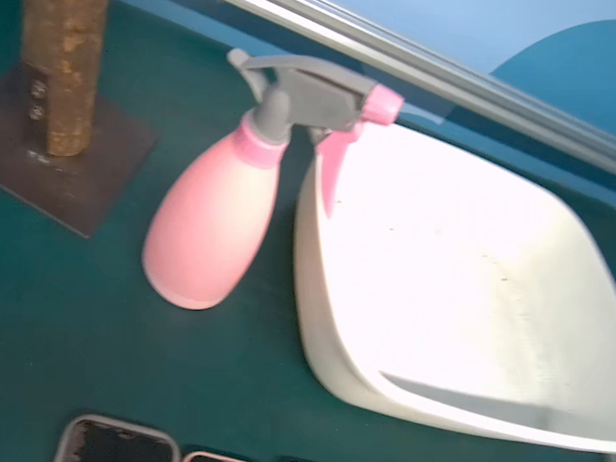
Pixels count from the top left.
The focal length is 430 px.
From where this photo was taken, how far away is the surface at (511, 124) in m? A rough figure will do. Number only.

0.66

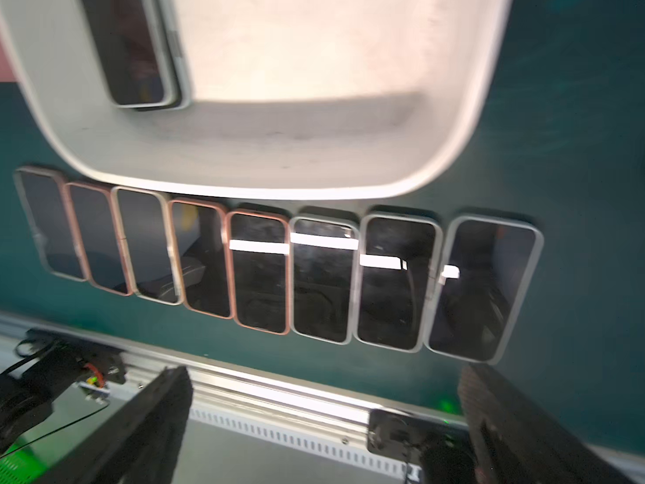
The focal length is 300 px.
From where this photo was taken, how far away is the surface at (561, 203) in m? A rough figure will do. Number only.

0.25

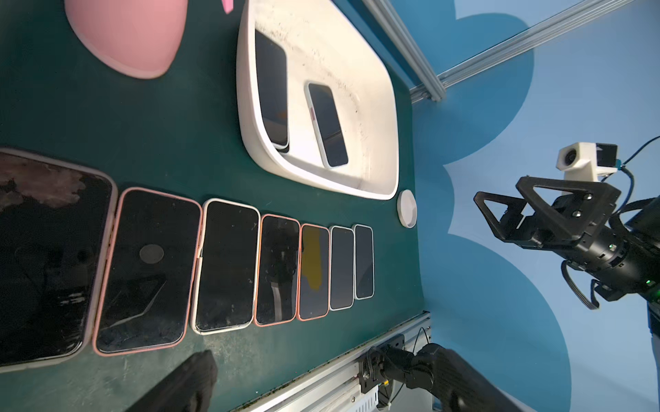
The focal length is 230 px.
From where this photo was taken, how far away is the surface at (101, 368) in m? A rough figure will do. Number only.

0.21

